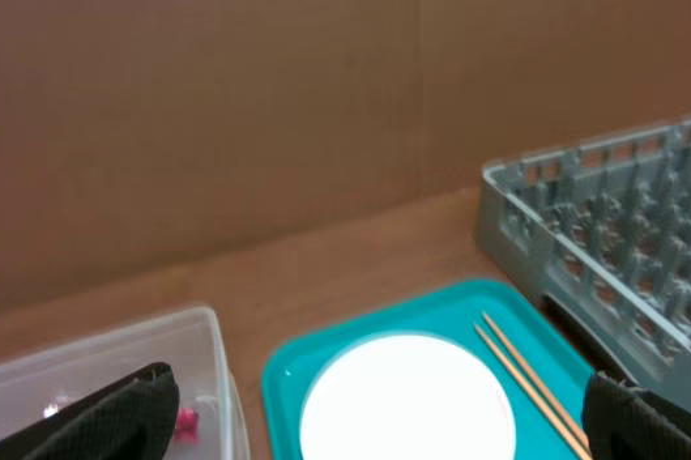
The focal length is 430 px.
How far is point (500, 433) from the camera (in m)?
0.36
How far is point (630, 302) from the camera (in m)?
0.37
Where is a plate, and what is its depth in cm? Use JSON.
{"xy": [408, 404], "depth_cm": 40.3}
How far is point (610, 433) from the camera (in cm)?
8.5
